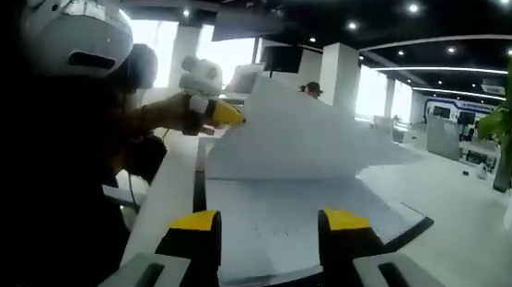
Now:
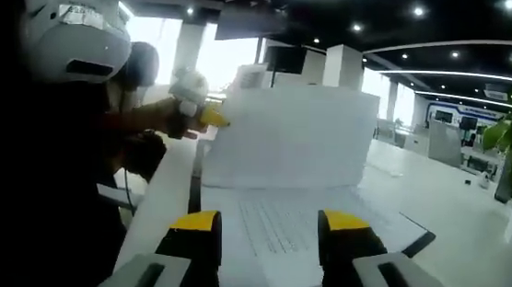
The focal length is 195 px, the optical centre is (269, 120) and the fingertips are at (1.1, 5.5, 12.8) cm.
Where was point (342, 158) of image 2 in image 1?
[341, 150]
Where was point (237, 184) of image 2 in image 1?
[241, 176]
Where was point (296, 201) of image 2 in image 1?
[299, 190]
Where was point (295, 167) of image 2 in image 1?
[296, 159]
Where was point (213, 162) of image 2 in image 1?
[217, 158]
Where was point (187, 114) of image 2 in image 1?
[197, 111]
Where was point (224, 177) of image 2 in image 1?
[228, 171]
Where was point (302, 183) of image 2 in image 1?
[304, 175]
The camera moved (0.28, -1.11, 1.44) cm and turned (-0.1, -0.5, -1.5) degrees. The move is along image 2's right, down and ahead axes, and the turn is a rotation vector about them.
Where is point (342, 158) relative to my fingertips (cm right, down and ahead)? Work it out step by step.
In image 1: (341, 150)
Lens distortion: small
With the camera's turn undone = (341, 150) rotated by (0.1, 0.5, 1.5) degrees = (342, 152)
Shift in y = 152 − 158 = -6 px, too small to triangulate
Estimated depth ≈ 33.1 cm
Right of the camera ≈ 13.2 cm
Down from the camera ≈ 6.9 cm
Offset = (right, down, depth) − fingertips = (13.2, 6.9, 33.1) − (1.1, 5.5, 12.8) = (12.1, 1.4, 20.3) cm
Would the fingertips close on that exact spot? no
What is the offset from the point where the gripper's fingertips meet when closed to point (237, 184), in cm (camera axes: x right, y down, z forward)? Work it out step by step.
In image 1: (241, 176)
Lens distortion: small
With the camera's turn undone = (241, 176) rotated by (0.1, 0.5, 1.5) degrees = (241, 175)
Shift in y = 175 − 184 = -9 px, too small to triangulate
Estimated depth ≈ 29.0 cm
Right of the camera ≈ -5.1 cm
Down from the camera ≈ 10.0 cm
Offset = (right, down, depth) − fingertips = (-5.1, 10.0, 29.0) − (1.1, 5.5, 12.8) = (-6.2, 4.5, 16.2) cm
Would the fingertips close on that exact spot? no
